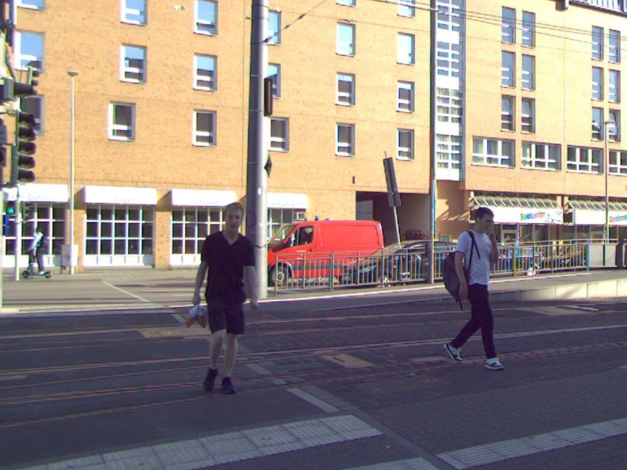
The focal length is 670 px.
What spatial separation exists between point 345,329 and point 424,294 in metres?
4.79

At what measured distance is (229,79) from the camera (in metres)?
36.1

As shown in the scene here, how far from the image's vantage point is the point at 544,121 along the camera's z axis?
4330cm

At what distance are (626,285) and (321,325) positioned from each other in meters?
9.51

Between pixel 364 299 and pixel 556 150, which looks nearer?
pixel 364 299

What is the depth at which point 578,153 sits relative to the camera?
47431mm

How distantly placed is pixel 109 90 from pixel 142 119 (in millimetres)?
1941

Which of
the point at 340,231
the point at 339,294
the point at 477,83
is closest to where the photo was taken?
the point at 339,294

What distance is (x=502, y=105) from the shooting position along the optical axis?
146ft

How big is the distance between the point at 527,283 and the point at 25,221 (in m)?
25.5

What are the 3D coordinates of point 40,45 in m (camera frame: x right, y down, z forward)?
(-12.31, -8.38, 33.31)

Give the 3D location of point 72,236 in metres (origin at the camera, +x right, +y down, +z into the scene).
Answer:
(-10.97, 0.07, 33.66)

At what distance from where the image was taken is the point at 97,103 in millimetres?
33966

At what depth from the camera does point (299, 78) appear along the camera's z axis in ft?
123

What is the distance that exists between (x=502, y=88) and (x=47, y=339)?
37575 mm

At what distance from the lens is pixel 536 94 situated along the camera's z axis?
4312 centimetres

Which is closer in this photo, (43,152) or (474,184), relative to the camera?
(43,152)

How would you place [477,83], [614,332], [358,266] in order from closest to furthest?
[614,332] → [358,266] → [477,83]

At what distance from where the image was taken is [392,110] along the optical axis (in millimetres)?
39438

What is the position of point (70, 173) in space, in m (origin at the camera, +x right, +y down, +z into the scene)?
(-11.00, -2.73, 33.31)

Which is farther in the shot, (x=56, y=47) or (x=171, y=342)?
(x=56, y=47)

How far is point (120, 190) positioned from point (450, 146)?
1911 cm

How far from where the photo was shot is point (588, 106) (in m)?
46.9
